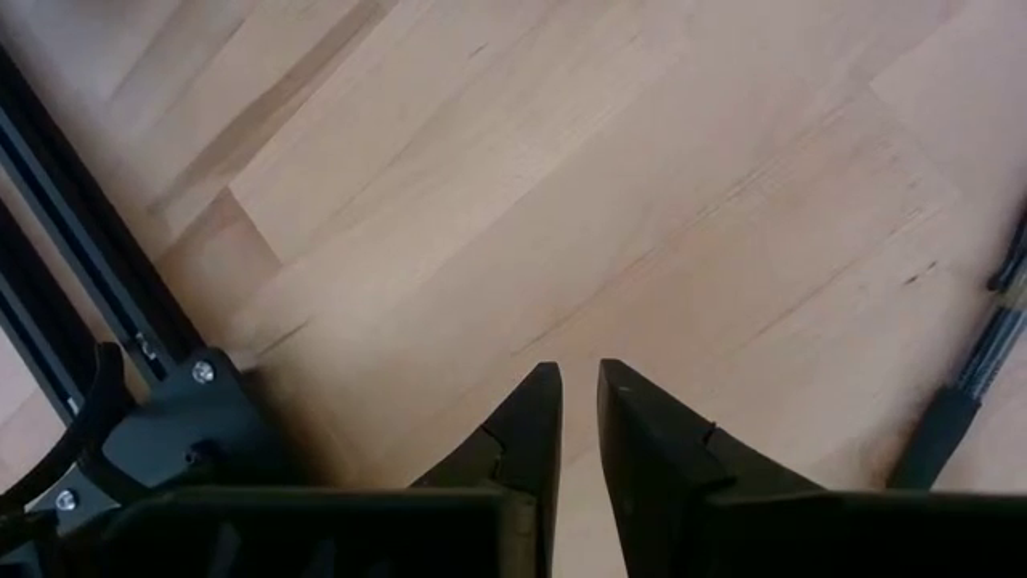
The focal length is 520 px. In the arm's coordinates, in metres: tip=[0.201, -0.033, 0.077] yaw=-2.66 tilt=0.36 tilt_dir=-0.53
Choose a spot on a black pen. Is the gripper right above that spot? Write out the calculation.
Black pen: pixel (939, 432)
Going straight down, the gripper lands at: (592, 334)
Gap right in the picture ≈ 0.113 m
Gap up in the picture ≈ -0.028 m
Picture right, in the arm's axes = (cos(yaw), sin(yaw)) = (cos(-2.66), sin(-2.66)) = (-0.886, -0.463)
Picture up, in the arm's axes = (-sin(yaw), cos(yaw)) = (0.463, -0.886)
Move = gap right × picture right + gap up × picture up = 0.113 × (-0.886, -0.463) + (-0.028) × (0.463, -0.886) = (-0.113, -0.028) m
Target = tip + move = (0.201, -0.033) + (-0.113, -0.028) = (0.088, -0.061) m
Distance to move = √((-0.113)² + (-0.028)²) = 0.116 m
Lined up (within 0.02 m)? 0.116 ≥ 0.02, so no
